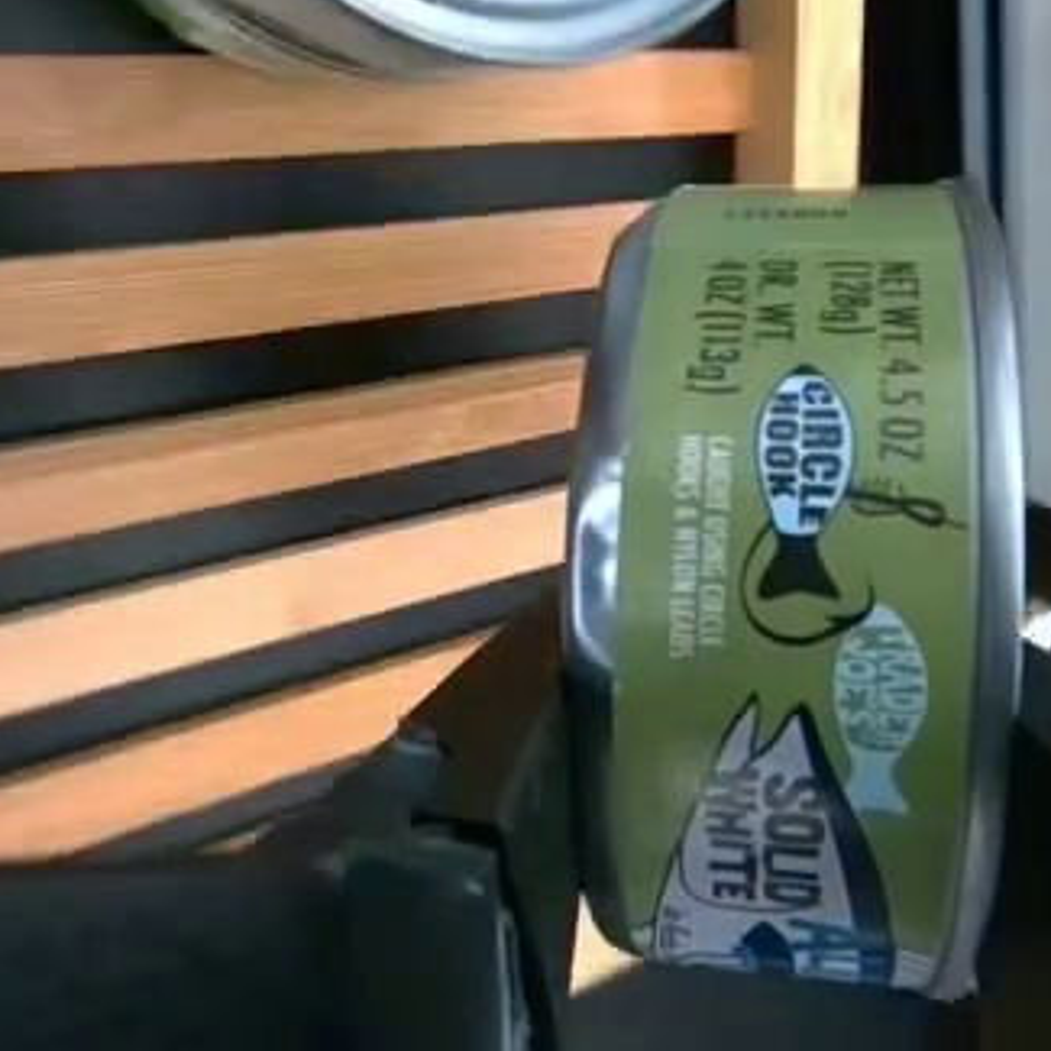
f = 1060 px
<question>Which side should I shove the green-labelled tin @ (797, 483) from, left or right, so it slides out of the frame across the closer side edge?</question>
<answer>Left.</answer>
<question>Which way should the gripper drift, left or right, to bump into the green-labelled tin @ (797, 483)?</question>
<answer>Right.</answer>
